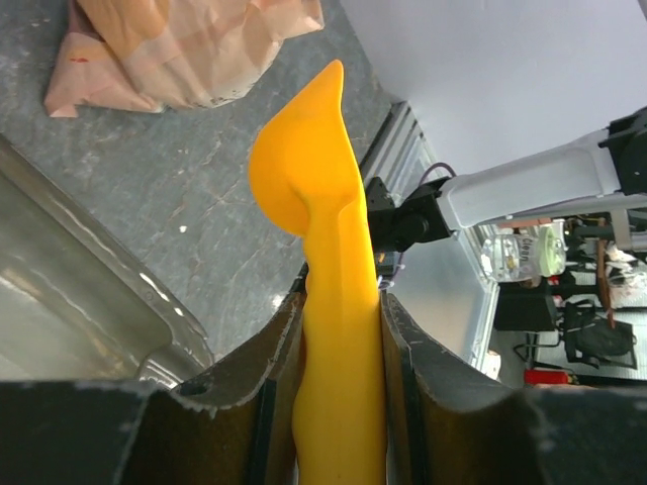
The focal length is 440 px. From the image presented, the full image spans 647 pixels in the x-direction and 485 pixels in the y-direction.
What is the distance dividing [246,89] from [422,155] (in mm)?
546

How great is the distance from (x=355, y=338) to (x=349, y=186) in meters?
0.058

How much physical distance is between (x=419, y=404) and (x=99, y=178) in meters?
0.376

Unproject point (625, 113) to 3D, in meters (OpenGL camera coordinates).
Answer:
(0.489, 0.209, -0.674)

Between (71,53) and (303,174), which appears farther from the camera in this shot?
(71,53)

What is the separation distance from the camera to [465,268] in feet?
3.200

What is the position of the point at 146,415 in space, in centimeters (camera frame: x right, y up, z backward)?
(-1.3, -1.3, -3.3)

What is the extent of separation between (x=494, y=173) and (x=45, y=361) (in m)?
0.467

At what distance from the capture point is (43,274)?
0.327 meters

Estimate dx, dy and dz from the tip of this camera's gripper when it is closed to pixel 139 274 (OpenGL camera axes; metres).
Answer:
(-0.134, -0.003, -0.160)

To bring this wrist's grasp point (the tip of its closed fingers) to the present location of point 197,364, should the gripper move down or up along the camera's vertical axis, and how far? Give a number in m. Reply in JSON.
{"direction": "down", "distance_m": 0.073}

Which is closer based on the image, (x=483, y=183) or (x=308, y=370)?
(x=308, y=370)

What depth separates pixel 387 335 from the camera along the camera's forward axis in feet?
0.344

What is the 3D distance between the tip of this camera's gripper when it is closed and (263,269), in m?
0.363

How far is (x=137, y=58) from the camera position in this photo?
0.334 meters

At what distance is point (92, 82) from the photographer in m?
0.342

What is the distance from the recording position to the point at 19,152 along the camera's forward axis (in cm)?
30.4

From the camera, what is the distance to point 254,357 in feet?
0.293

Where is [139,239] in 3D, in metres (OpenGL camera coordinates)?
(-0.162, 0.002, -0.393)

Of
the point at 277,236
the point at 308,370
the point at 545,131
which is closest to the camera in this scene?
the point at 308,370

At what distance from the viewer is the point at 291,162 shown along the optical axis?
166 millimetres

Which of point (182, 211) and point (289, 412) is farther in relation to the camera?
point (182, 211)

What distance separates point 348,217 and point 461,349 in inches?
33.54

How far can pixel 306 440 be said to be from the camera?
106 millimetres

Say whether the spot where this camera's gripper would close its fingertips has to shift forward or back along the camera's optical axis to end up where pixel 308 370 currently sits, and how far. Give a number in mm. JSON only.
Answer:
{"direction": "back", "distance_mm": 33}

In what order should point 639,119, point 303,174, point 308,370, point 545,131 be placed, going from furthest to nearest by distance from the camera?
point 545,131
point 639,119
point 303,174
point 308,370
